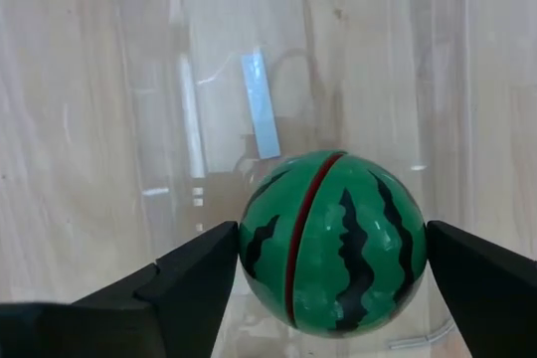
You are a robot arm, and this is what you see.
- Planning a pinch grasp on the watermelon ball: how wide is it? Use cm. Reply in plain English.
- The watermelon ball is approximately 5.6 centimeters in width.
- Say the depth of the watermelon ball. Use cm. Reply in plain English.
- From the look of it, the watermelon ball is 8.6 centimeters from the camera.
